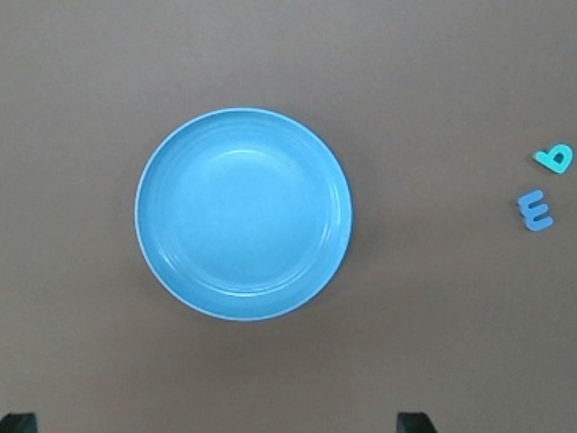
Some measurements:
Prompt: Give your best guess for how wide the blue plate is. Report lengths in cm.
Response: Roughly 20.0 cm.

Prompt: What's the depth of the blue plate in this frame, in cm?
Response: Looks like 57.4 cm.

